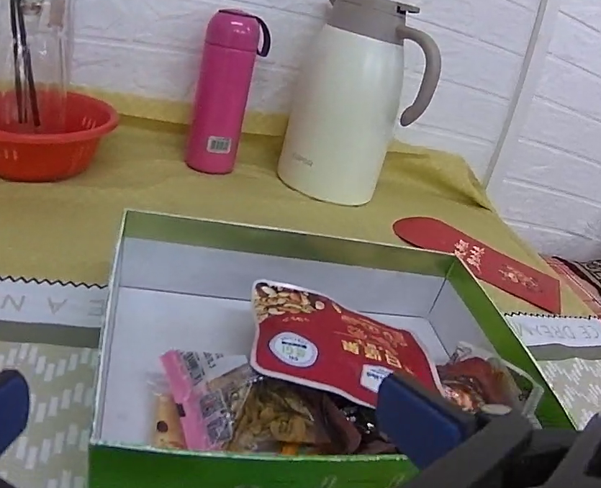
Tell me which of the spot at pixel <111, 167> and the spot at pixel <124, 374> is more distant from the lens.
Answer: The spot at pixel <111, 167> is the more distant one.
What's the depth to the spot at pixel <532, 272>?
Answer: About 64.3 cm.
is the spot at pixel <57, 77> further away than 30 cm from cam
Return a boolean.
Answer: True
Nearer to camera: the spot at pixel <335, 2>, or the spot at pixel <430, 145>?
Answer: The closer one is the spot at pixel <335, 2>.
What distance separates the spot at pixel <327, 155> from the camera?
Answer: I'd say 64.9 cm.
